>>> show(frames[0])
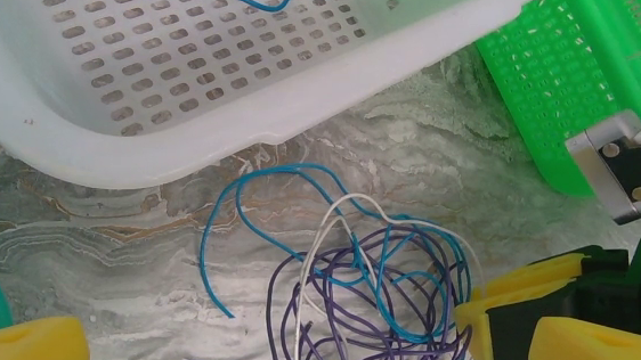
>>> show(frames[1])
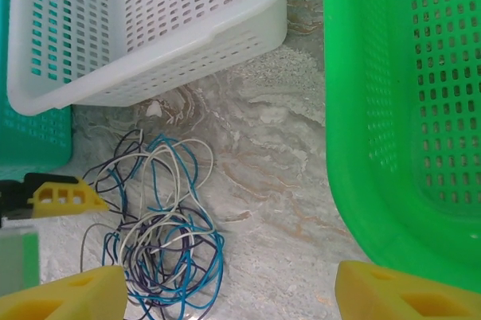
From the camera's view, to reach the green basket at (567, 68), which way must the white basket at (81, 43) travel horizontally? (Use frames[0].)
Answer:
Right.
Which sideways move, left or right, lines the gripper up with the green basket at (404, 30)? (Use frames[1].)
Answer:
Right.
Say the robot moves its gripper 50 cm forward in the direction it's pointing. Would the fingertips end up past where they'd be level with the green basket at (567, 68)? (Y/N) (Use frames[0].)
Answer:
Y.
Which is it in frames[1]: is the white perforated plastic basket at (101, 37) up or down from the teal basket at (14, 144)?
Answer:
Up.
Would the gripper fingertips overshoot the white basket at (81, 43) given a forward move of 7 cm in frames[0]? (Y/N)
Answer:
N.
